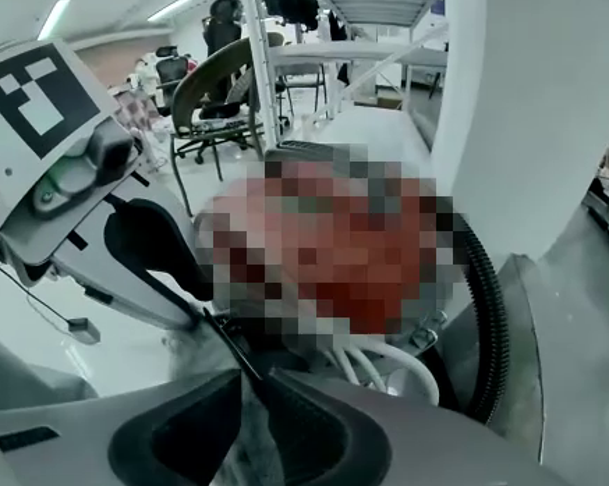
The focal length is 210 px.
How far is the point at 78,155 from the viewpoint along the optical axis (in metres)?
0.074

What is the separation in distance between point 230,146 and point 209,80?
3.984 feet

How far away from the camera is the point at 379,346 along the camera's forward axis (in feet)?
0.395

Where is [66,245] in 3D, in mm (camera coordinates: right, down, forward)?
(-122, -2, 68)

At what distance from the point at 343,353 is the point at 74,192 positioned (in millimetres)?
189

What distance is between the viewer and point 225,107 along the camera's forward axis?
0.708m

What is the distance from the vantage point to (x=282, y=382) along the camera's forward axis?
87mm

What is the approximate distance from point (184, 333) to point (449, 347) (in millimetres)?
578

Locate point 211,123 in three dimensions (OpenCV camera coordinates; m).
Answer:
(-0.320, -0.448, 0.673)

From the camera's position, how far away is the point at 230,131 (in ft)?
2.310

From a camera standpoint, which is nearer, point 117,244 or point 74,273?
point 74,273

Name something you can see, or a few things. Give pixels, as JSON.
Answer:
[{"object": "ribbed black hose", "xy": [484, 312]}]

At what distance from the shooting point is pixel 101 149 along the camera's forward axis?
79mm

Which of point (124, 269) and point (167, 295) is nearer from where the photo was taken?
point (124, 269)

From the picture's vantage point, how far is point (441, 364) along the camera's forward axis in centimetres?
44.5

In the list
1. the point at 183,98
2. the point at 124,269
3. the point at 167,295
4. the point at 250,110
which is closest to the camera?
the point at 124,269

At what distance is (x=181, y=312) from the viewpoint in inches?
4.80

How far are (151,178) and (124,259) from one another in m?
0.073
